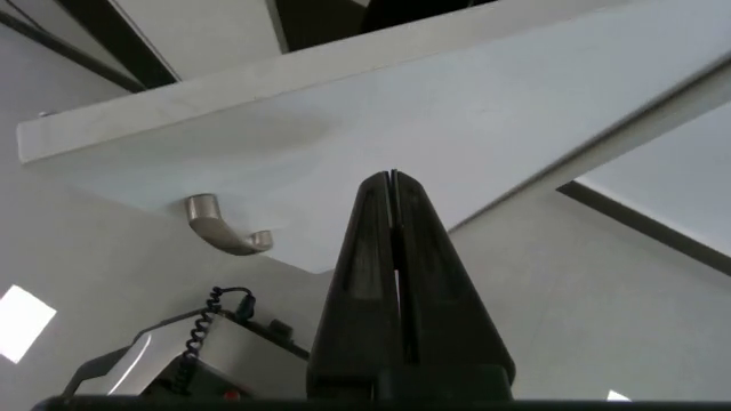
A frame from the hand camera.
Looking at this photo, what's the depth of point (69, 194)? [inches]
Estimated at 35.1 in.
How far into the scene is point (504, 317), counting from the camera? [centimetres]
About 78.6 cm from the camera.
